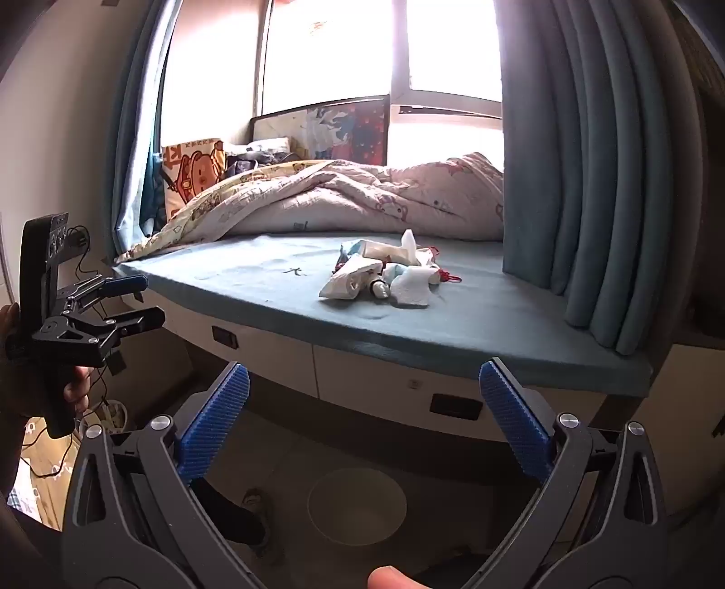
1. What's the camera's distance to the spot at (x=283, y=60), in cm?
Roughly 108.3 centimeters
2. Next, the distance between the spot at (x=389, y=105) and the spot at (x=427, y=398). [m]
Roughly 1.093 meters
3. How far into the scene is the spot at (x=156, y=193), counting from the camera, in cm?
Roughly 78.4 centimeters
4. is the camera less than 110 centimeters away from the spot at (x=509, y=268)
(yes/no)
Yes
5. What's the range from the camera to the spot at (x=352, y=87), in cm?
Roughly 104.3 centimeters
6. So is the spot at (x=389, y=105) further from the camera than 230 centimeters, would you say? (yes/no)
No
